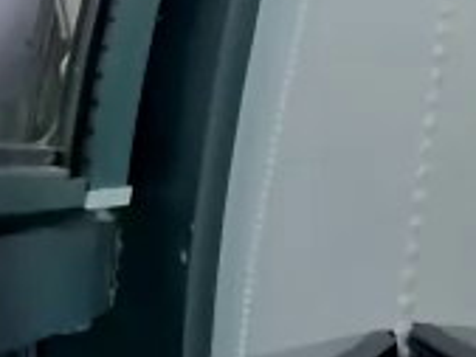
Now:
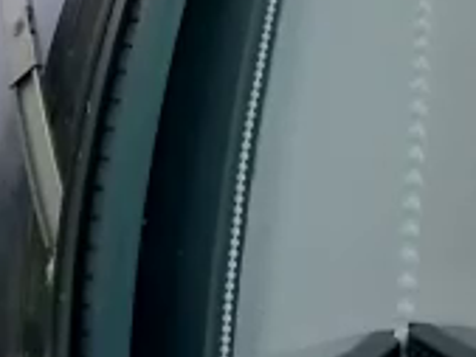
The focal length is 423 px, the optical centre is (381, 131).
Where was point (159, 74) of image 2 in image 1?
out of view
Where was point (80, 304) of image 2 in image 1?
[92, 73]
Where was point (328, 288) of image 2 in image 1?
[328, 86]
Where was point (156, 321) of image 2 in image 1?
[162, 111]
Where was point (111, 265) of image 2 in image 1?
[126, 37]
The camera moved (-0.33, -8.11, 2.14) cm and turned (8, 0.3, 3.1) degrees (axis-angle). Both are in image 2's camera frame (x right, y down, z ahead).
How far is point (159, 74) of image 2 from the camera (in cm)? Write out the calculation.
In image 1: out of view, so can't triangulate
Estimated depth ≈ 21.3 cm
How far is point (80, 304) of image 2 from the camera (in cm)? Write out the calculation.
In image 1: (92, 73)
Lens distortion: too large to triangulate
Estimated depth ≈ 17.7 cm
